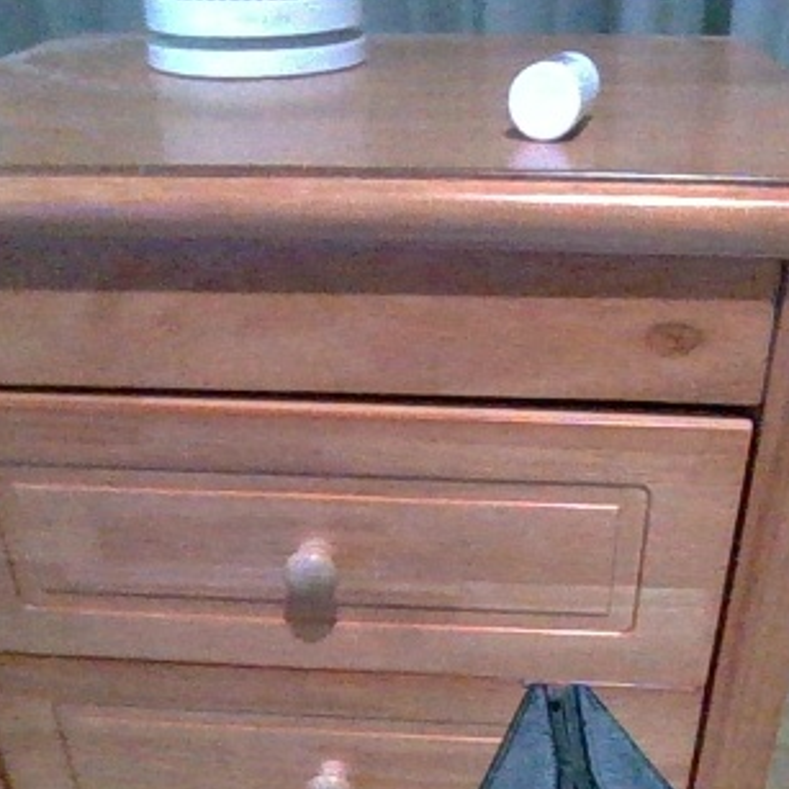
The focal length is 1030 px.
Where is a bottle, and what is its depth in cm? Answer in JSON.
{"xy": [553, 96], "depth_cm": 40.7}
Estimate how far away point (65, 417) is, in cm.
43.4
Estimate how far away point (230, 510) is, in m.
0.453
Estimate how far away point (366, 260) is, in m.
0.390
